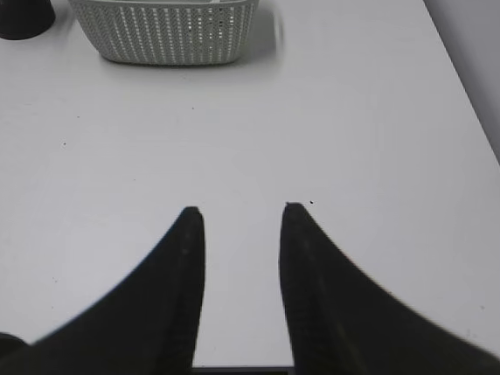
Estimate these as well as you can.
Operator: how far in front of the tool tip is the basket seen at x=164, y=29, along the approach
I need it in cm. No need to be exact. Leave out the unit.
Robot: 35
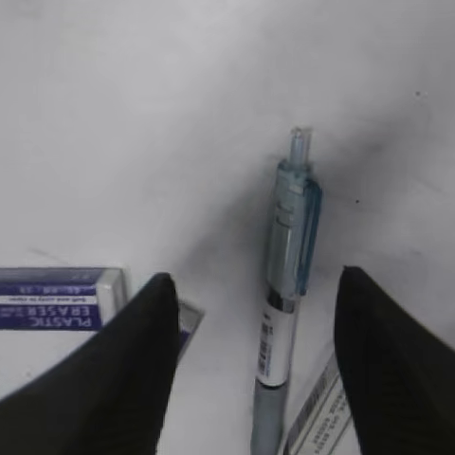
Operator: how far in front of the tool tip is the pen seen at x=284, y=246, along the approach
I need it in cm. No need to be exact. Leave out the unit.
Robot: 3
